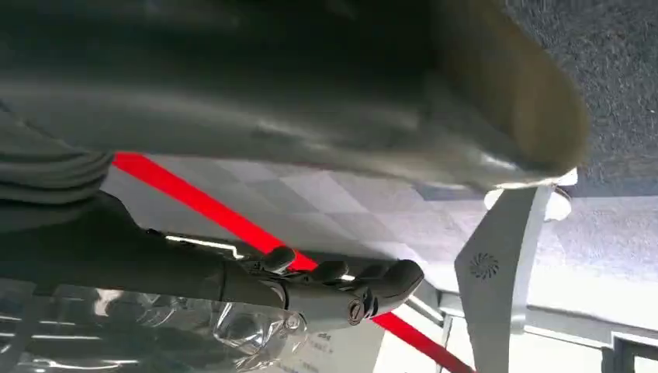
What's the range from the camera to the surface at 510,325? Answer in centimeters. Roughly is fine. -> 94 cm
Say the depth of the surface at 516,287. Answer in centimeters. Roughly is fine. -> 99 cm
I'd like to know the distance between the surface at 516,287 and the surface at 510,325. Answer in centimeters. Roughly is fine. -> 11 cm
